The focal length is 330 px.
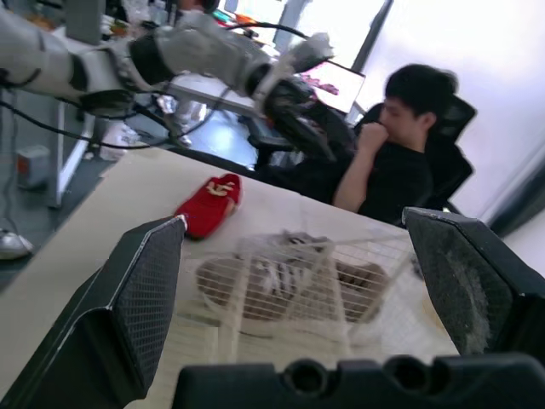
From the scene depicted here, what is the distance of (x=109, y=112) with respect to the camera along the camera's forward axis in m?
0.44

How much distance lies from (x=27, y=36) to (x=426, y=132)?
1.00 metres

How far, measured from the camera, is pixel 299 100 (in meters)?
0.37

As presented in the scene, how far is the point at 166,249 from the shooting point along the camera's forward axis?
3.46 inches

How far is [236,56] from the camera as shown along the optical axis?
38.0 cm

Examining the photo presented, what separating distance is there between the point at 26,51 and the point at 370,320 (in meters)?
0.54

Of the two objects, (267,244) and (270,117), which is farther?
(267,244)

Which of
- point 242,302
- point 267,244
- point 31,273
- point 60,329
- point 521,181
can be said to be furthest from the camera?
point 521,181

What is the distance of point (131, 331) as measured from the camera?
66 mm

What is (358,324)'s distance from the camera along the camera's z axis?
1.489 ft

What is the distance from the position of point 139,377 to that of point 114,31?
144.8cm

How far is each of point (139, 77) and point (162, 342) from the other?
411 mm

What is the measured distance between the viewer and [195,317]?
0.42 metres

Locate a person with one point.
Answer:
[400,153]

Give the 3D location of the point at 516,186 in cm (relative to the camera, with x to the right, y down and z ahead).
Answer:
(75.4, -7.0, 100.9)

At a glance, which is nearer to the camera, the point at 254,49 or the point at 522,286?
the point at 522,286

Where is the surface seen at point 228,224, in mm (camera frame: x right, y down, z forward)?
(-84, 31, 631)

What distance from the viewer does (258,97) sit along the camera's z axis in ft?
1.23
